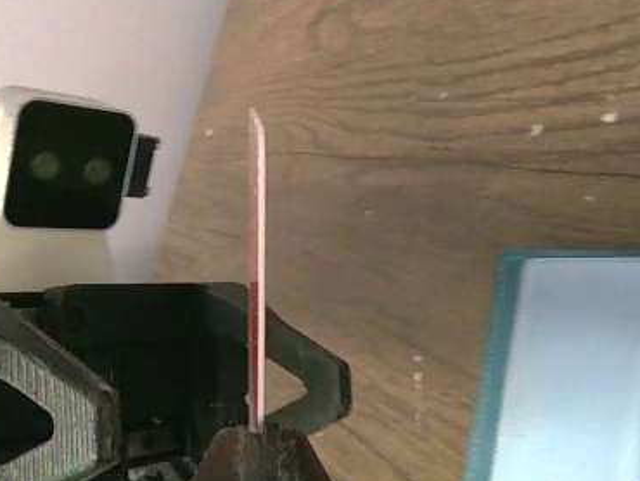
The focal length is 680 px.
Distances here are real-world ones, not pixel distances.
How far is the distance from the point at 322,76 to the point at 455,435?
26.3cm

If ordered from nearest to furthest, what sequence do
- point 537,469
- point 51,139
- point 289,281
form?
point 51,139, point 537,469, point 289,281

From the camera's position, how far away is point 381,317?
338 mm

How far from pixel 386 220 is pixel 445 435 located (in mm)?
115

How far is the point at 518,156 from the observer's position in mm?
286

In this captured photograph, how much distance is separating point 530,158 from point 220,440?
0.737 feet

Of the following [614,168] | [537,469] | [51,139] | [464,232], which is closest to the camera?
[51,139]

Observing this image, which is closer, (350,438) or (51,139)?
(51,139)

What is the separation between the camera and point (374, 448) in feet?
1.044

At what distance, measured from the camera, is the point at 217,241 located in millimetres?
540

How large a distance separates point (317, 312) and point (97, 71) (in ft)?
1.385

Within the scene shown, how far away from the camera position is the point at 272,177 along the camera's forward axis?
1.586 ft

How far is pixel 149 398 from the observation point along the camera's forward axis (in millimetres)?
232

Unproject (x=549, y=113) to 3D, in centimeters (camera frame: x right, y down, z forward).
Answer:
(9.1, -5.1, 27.8)

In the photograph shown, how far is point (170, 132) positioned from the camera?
0.715 metres

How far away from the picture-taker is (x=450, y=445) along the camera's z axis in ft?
0.918

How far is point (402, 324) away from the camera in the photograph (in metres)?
0.323

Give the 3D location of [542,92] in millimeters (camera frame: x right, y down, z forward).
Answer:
(90, -61, 284)

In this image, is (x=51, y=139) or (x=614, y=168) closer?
(x=51, y=139)

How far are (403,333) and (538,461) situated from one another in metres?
0.103

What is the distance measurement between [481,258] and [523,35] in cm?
10.0

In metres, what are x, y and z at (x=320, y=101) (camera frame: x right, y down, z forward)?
(0.000, -0.092, 0.448)

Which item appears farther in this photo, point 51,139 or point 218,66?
point 218,66
